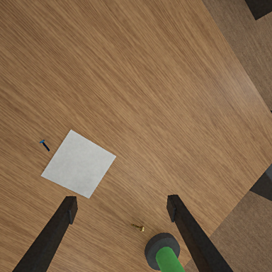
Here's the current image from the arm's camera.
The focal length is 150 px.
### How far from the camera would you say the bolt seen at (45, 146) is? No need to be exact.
27 centimeters

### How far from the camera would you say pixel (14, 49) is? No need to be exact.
24 centimeters

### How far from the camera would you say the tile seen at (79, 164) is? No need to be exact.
30 centimeters

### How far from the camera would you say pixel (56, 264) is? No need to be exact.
32 centimeters

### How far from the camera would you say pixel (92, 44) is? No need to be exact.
28 centimeters

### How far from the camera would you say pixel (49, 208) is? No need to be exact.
30 centimeters

